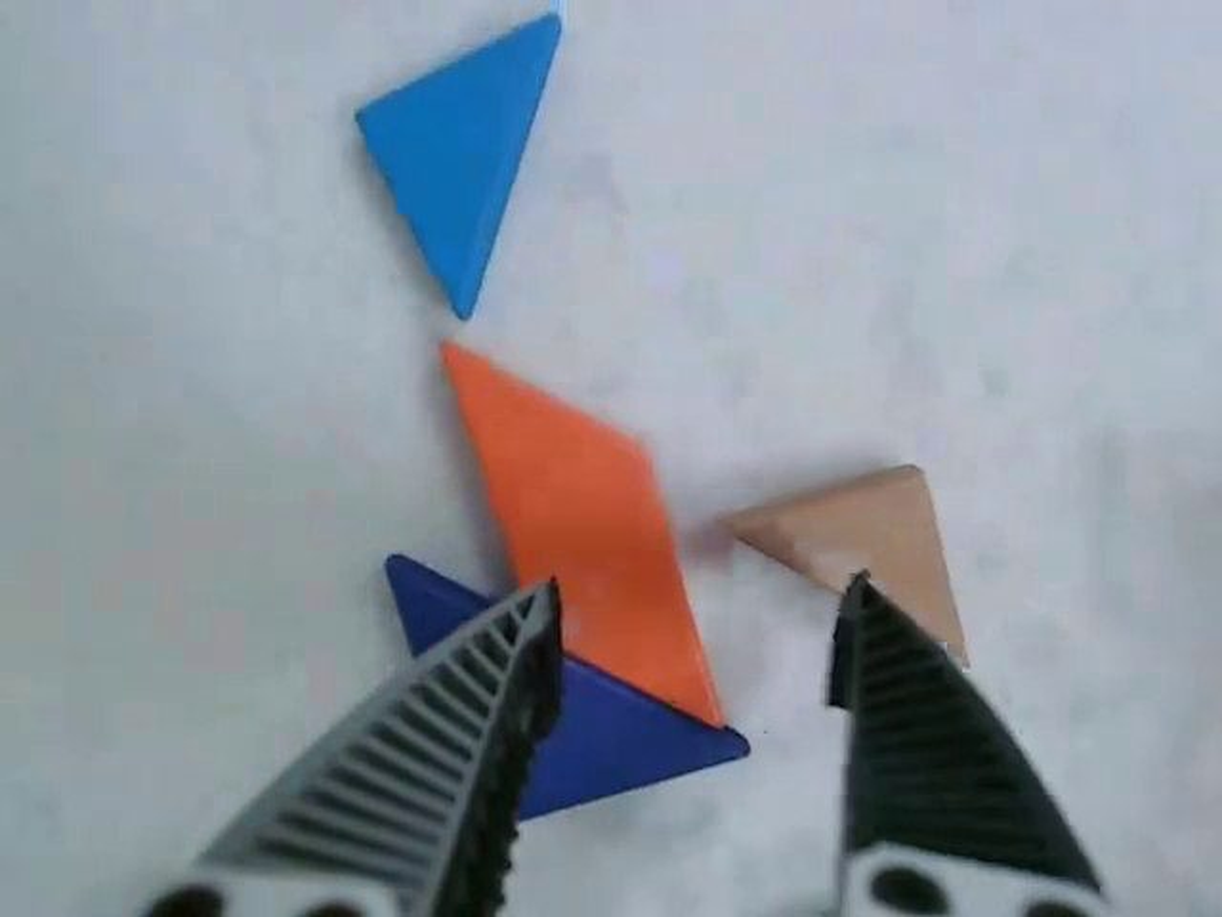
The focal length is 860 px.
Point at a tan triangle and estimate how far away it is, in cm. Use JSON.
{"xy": [869, 535], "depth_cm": 13.8}
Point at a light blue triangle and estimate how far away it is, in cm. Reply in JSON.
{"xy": [468, 144], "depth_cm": 12.7}
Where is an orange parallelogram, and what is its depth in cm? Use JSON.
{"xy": [573, 516], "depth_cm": 13.8}
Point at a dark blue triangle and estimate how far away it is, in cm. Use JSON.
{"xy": [611, 736], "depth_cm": 14.2}
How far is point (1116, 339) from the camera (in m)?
0.14
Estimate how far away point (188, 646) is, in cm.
14.2
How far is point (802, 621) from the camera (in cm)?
14.6
